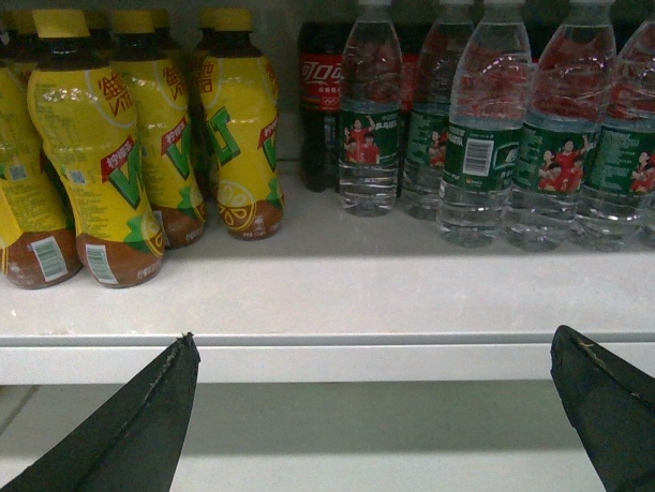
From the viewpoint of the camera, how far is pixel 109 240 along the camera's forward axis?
0.337 meters

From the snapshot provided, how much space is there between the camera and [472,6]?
0.388 meters

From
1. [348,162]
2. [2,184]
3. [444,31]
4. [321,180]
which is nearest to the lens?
[2,184]

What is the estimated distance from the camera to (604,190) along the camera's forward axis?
382mm

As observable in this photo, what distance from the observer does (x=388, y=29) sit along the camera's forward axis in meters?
0.409

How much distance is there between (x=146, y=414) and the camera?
74mm

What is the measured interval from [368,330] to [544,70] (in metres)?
0.254

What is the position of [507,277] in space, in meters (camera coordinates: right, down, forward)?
(0.158, 0.028, 0.375)

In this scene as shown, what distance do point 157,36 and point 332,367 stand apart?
305mm

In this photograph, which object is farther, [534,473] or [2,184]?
[534,473]

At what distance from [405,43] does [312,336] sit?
11.85 inches

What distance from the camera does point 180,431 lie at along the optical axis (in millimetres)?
89

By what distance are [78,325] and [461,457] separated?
16.98 inches

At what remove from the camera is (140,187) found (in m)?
0.346

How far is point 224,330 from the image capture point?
31.7 centimetres

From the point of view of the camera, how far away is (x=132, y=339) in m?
0.314

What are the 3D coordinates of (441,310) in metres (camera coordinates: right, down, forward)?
(0.089, 0.051, 0.335)

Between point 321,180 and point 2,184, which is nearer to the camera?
point 2,184

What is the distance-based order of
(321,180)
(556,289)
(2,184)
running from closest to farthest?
(2,184) < (556,289) < (321,180)

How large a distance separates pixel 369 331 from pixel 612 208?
258 millimetres

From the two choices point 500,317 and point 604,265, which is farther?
point 604,265

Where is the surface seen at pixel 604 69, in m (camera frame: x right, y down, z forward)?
(0.216, -0.139, 0.335)

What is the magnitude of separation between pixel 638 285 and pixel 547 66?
7.84 inches
